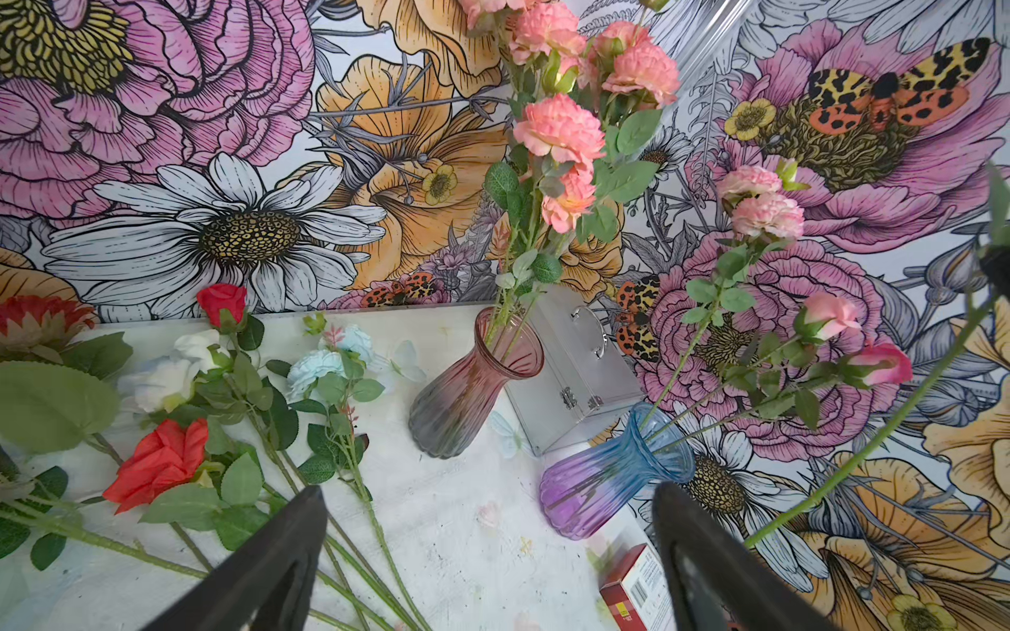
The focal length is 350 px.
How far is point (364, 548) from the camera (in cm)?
40.8
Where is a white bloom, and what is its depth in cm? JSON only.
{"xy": [191, 345], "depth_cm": 40.5}
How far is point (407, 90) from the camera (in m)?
0.416
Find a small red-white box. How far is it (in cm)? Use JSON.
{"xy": [636, 594], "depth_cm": 50.0}
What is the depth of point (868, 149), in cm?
47.6
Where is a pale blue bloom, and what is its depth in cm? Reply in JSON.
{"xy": [324, 362], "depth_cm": 45.6}
